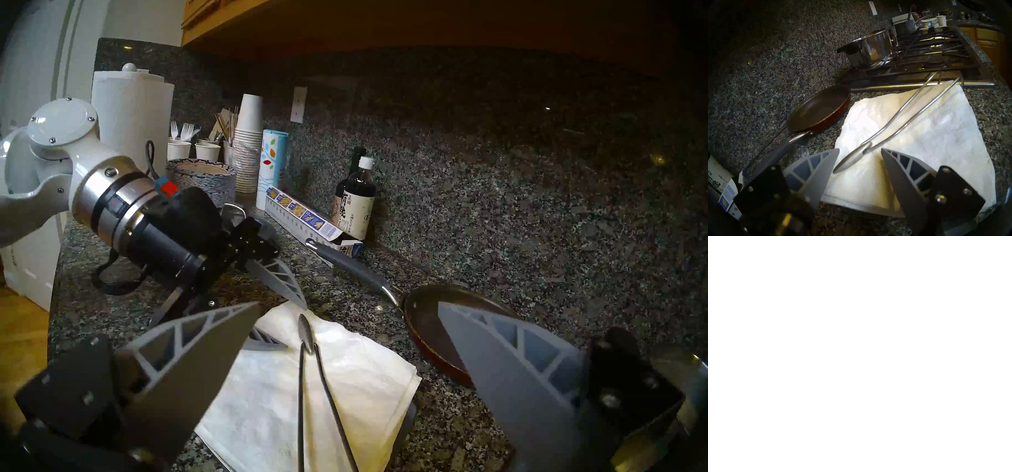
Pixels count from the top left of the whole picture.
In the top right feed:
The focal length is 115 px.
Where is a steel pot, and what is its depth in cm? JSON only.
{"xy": [872, 45], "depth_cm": 33.4}
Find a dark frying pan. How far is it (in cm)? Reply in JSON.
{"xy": [819, 108], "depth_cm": 36.5}
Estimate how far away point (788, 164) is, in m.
0.240
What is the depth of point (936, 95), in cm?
14.8
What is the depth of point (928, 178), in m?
0.068
